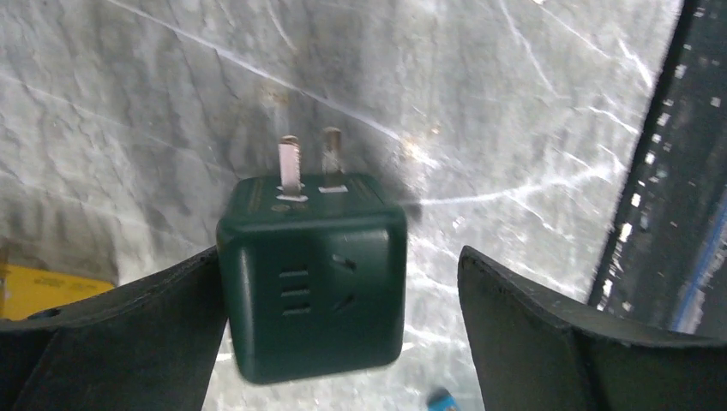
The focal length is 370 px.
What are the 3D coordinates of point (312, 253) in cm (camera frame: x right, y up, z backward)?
(-1.4, -1.3, -10.6)

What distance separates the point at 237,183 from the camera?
0.15 m

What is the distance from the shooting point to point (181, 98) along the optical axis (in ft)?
0.45

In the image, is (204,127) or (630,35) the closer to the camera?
(204,127)

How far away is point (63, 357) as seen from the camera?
0.06 m

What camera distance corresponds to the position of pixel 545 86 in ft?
0.54

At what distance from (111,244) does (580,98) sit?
8.43 inches

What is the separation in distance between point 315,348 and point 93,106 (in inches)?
4.59

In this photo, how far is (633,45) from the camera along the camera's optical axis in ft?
0.55

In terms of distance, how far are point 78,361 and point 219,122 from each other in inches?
3.86

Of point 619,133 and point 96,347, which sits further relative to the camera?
point 619,133

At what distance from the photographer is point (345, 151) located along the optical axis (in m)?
0.16

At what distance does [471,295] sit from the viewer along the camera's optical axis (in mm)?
128

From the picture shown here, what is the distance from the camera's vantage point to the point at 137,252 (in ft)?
0.50

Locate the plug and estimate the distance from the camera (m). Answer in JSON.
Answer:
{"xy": [310, 274], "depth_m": 0.107}

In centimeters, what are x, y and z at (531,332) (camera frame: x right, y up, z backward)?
(3.8, -2.8, -8.4)

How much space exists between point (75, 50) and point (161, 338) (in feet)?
0.34

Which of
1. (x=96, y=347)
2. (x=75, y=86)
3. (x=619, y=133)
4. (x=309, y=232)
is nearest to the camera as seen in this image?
(x=96, y=347)
